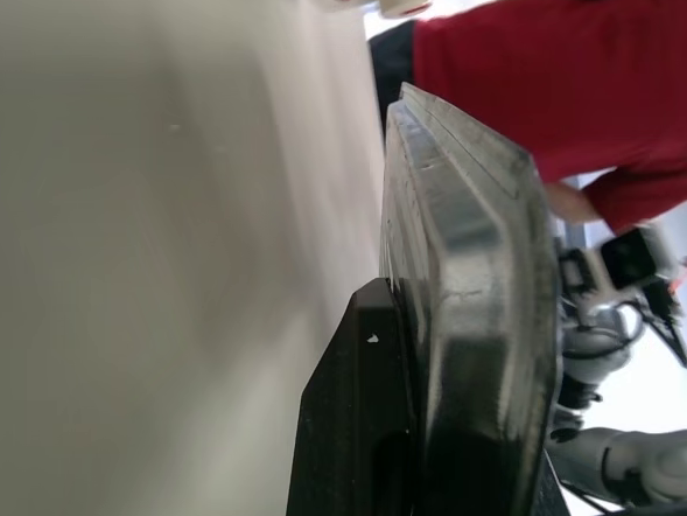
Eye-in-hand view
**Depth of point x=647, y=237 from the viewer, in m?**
0.340 m.

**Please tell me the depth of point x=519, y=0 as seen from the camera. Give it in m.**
0.912 m.

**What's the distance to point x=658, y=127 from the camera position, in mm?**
892 mm.

